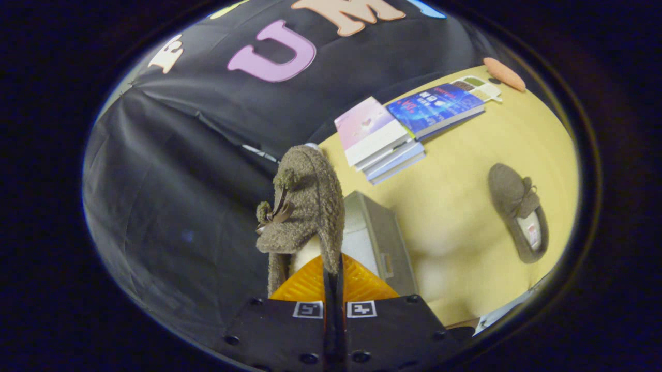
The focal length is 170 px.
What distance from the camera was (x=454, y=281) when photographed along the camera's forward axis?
0.22m

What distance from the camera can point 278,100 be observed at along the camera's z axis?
0.59 metres

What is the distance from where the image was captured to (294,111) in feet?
2.13

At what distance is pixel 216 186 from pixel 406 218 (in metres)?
0.65

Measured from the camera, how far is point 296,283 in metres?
0.09

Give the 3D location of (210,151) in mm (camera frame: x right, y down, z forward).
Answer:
(-529, -200, 551)

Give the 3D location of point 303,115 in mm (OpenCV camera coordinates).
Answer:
(-146, -399, 678)

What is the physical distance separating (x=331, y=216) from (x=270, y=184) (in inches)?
28.05

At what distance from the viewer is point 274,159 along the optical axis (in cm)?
83.4

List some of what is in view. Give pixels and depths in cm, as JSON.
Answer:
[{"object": "yellow table", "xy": [466, 171], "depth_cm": 29.4}]

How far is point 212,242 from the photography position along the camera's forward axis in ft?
1.46

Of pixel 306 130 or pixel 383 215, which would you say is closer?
pixel 383 215

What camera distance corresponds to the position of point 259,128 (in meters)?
0.67

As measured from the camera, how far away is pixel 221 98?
485 millimetres

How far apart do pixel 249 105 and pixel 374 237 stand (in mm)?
743

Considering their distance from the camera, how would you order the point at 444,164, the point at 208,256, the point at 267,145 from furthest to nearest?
1. the point at 267,145
2. the point at 208,256
3. the point at 444,164

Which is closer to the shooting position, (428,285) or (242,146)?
(428,285)

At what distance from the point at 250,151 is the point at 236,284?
2.212 ft
